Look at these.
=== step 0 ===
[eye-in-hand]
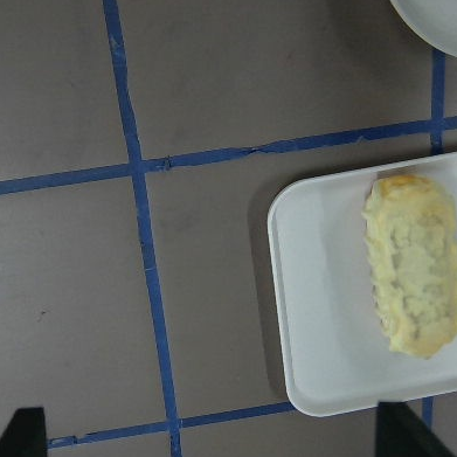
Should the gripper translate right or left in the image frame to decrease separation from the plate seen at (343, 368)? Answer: right
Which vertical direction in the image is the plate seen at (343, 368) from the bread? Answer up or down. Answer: down
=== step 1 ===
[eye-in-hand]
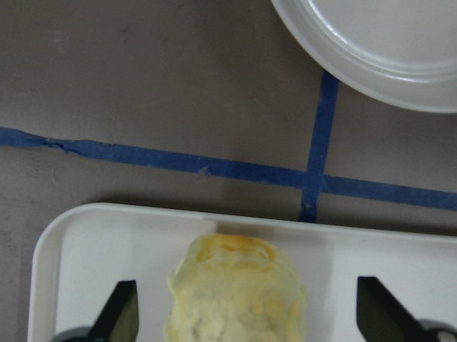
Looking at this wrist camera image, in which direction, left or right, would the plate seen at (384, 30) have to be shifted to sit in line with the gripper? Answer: left
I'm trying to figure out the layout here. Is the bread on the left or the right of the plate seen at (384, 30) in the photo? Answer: left
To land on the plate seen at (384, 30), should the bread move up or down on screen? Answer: up
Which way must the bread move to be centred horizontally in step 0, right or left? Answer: left
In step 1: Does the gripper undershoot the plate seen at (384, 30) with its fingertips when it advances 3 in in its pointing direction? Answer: no
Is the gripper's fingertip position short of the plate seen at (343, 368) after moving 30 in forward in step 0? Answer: no
